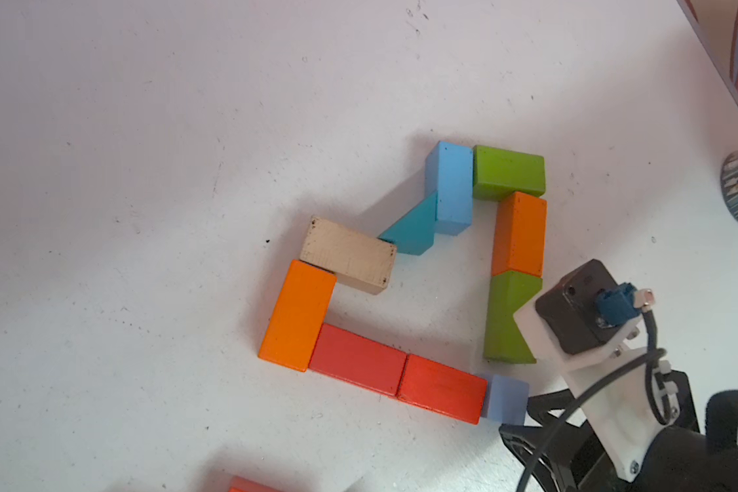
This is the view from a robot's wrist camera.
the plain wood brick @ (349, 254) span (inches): 2.3
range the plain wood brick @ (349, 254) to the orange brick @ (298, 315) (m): 0.048
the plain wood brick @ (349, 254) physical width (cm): 3.3
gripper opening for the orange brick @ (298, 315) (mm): 31
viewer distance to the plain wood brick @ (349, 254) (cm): 28.5
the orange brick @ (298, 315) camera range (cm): 26.7
